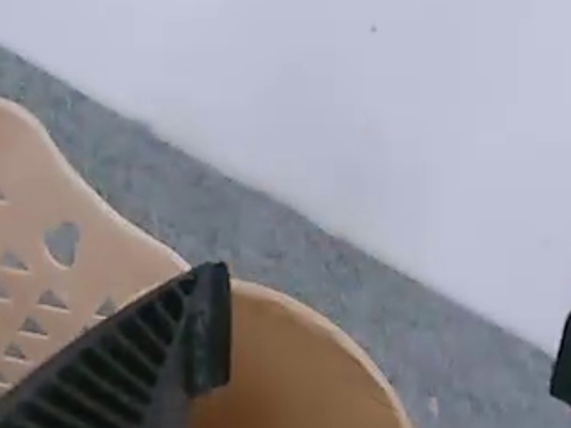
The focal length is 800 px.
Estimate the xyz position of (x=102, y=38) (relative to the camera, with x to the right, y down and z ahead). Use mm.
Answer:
(-101, -97, 442)

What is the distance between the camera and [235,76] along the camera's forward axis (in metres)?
0.448

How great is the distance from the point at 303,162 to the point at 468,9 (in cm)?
13.7

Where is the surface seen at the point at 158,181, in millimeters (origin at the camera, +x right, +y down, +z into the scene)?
(-70, -18, 445)

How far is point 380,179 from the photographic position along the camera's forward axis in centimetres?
48.6

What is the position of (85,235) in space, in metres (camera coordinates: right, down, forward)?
(-0.053, 0.006, 0.217)

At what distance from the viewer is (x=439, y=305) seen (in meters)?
0.512

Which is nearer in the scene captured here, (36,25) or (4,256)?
(4,256)

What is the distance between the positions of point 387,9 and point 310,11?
40mm

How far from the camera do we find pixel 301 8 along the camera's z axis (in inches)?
16.25

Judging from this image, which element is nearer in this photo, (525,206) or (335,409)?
(335,409)

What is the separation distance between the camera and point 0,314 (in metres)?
0.250

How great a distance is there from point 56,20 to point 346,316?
0.756ft

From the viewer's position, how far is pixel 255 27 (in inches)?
16.71

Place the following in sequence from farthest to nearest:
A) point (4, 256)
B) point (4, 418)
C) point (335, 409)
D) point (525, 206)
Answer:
1. point (525, 206)
2. point (4, 256)
3. point (335, 409)
4. point (4, 418)

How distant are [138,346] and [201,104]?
0.367m

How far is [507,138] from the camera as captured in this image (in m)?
0.453

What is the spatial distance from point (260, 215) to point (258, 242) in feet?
0.064

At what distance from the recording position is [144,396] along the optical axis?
99 mm

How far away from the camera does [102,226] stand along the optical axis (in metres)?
0.214

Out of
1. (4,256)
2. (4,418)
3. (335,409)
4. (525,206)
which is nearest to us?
(4,418)

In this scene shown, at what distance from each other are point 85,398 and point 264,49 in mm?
356

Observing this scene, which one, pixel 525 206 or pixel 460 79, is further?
pixel 525 206
